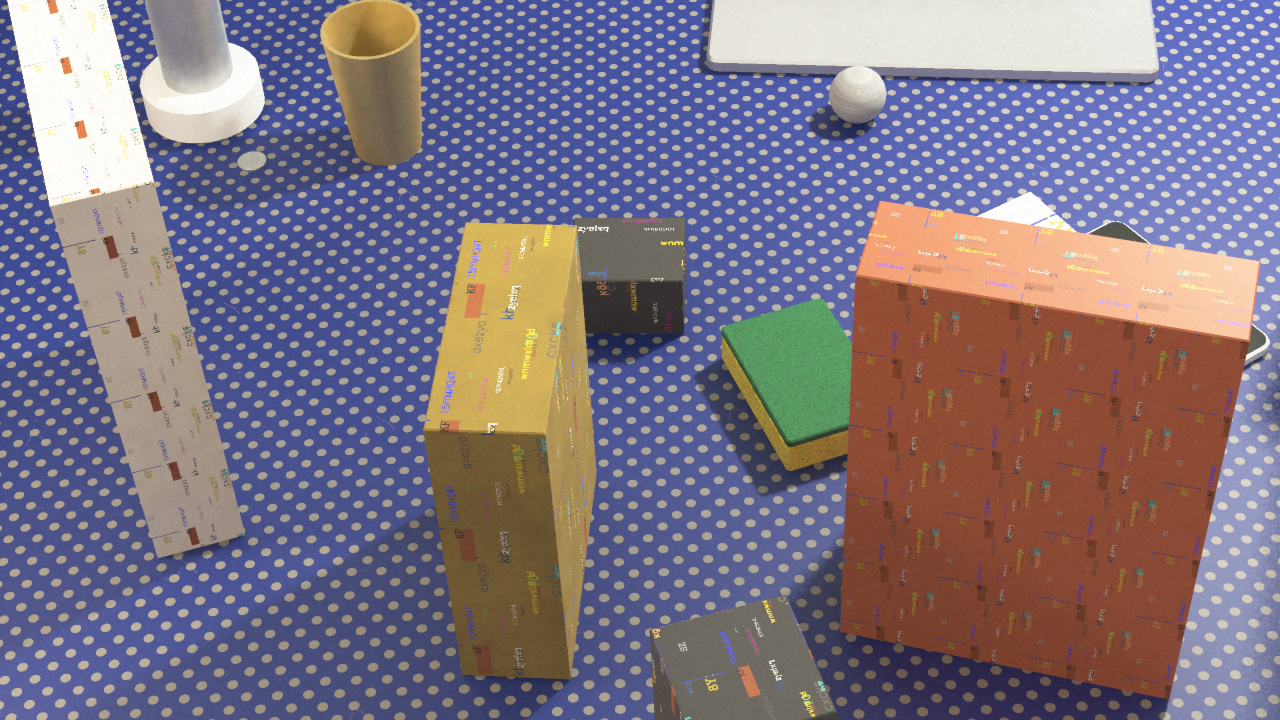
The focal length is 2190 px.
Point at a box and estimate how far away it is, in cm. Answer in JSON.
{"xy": [1036, 441], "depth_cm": 111.4}
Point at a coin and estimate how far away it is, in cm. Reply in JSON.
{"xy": [252, 161], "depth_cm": 158.9}
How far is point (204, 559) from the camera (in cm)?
132.9
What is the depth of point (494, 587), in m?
1.20
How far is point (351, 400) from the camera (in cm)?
141.8
